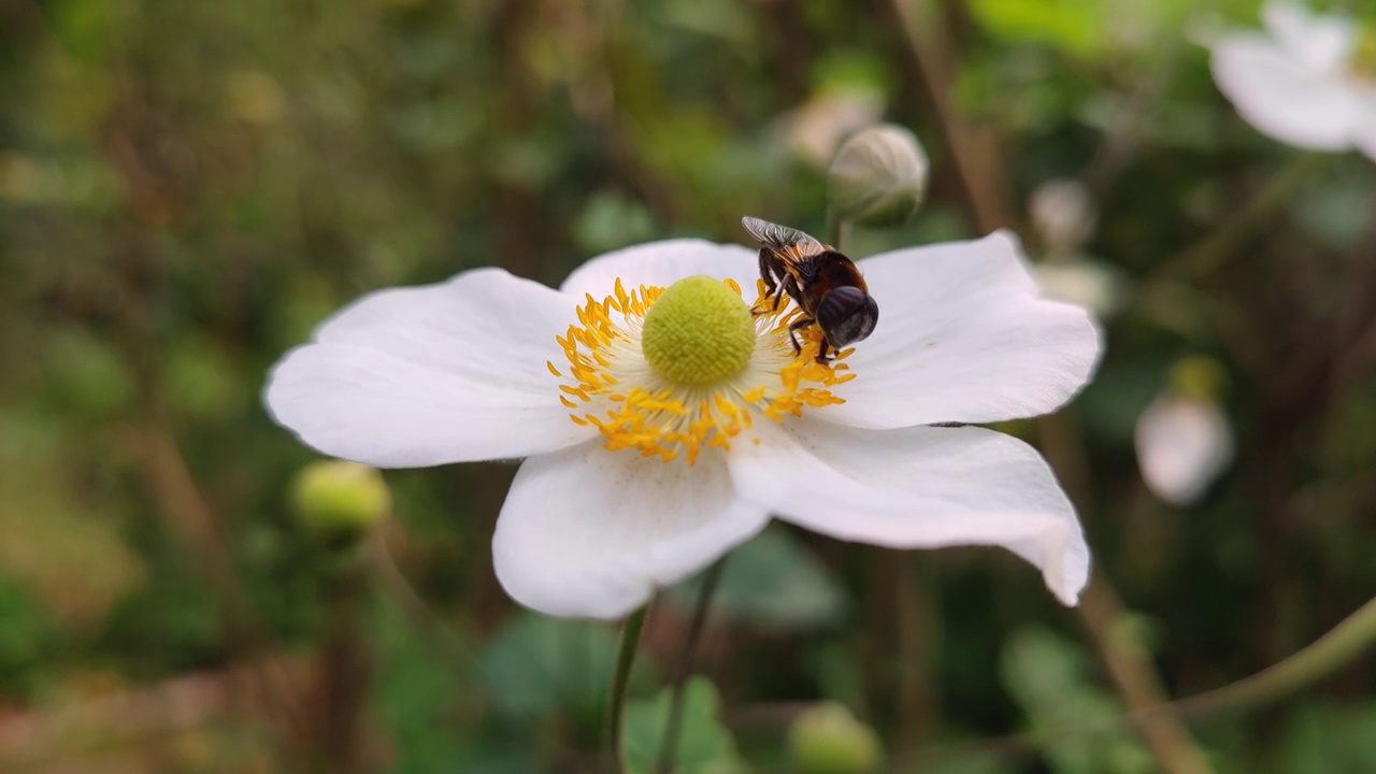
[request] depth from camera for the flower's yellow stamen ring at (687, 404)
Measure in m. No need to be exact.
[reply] 0.11 m, roughly.
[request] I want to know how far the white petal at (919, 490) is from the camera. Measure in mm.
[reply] The depth is 97 mm.
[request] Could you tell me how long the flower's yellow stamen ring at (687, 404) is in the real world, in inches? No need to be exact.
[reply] It's about 1 in long.
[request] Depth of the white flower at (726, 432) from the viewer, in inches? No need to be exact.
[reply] Maybe 4 in.
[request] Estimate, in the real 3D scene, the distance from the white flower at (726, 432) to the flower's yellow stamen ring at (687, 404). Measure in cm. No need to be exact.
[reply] The distance is about 1 cm.
